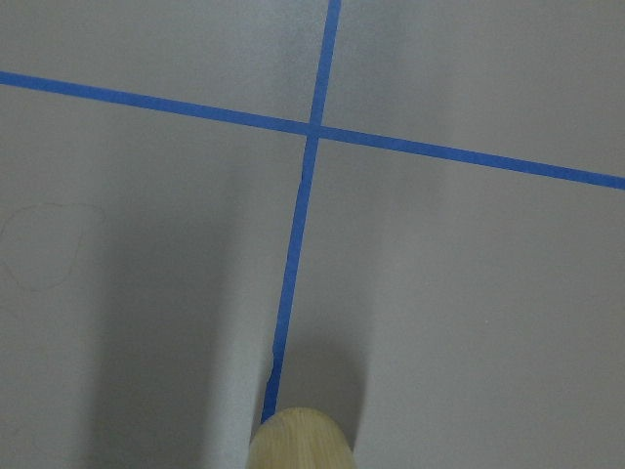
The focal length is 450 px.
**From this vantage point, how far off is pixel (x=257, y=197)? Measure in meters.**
Roughly 0.365 m.

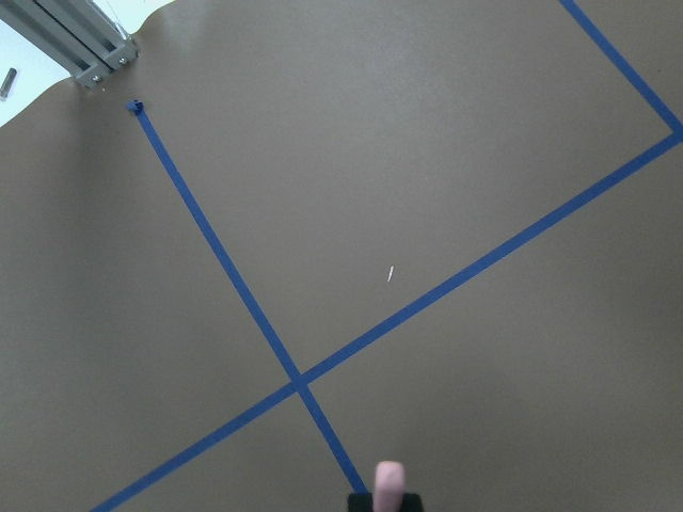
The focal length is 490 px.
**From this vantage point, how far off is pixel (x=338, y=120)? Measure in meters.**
Roughly 0.472 m.

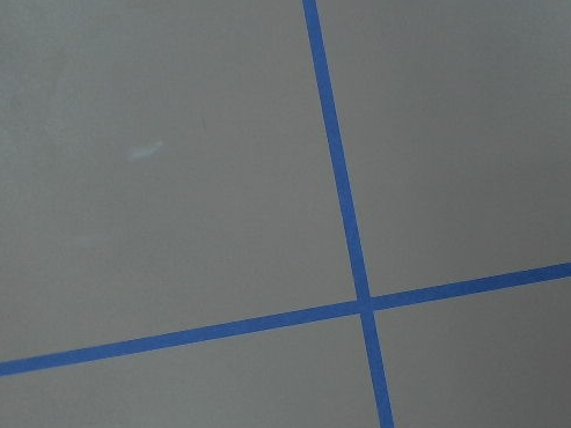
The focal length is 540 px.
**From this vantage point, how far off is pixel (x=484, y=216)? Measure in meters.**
Roughly 0.386 m.

